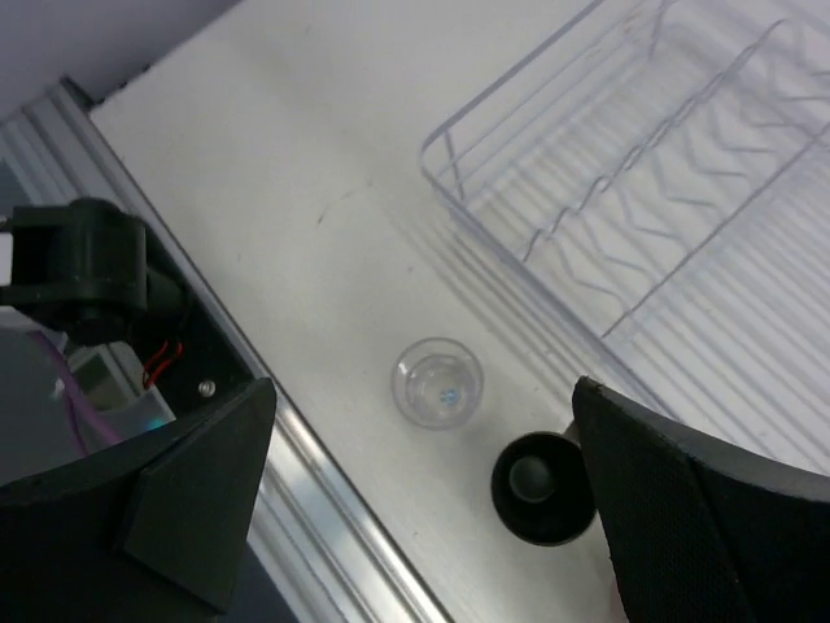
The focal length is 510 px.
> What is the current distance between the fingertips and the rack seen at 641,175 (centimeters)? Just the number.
37.7
